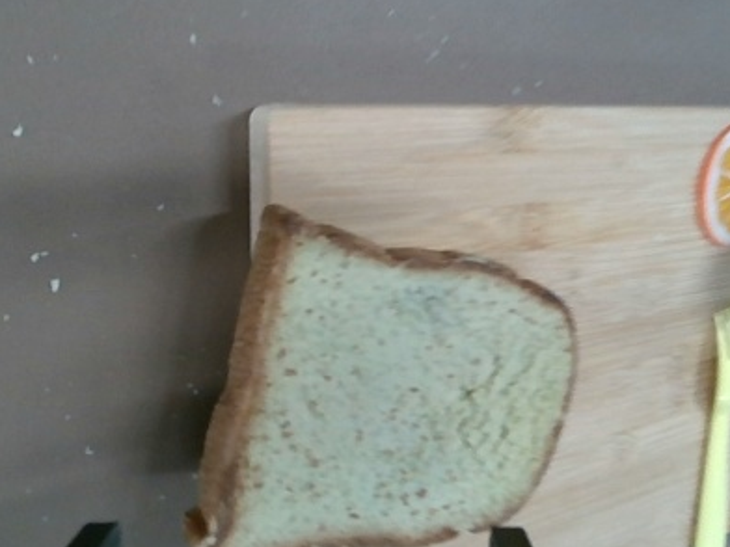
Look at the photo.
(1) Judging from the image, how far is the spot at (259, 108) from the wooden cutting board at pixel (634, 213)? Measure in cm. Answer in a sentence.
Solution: In the real scene, the spot at (259, 108) and the wooden cutting board at pixel (634, 213) are separated by 16.9 cm, point to point.
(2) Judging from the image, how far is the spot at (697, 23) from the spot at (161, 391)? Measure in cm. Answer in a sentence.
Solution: In the real scene, the spot at (697, 23) and the spot at (161, 391) are separated by 27.3 cm, point to point.
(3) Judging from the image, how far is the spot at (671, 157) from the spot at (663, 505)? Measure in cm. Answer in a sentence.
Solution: In the real scene, the spot at (671, 157) and the spot at (663, 505) are separated by 18.1 cm, point to point.
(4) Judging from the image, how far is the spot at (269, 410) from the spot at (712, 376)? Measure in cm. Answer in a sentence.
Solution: In the real scene, the spot at (269, 410) and the spot at (712, 376) are separated by 24.8 cm, point to point.
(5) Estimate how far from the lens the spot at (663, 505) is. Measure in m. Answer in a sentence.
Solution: In this image, the depth of the spot at (663, 505) is roughly 0.369 m.
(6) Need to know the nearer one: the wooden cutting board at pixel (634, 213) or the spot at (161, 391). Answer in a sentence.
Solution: The nearer to the camera, of the wooden cutting board at pixel (634, 213) and the spot at (161, 391), is the spot at (161, 391).
